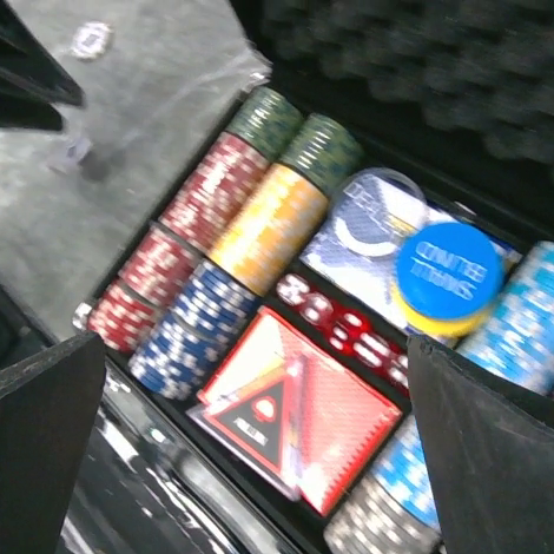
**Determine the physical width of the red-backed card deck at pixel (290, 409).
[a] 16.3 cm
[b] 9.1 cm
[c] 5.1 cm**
b

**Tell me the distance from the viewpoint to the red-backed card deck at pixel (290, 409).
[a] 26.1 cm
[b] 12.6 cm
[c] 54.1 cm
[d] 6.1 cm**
a

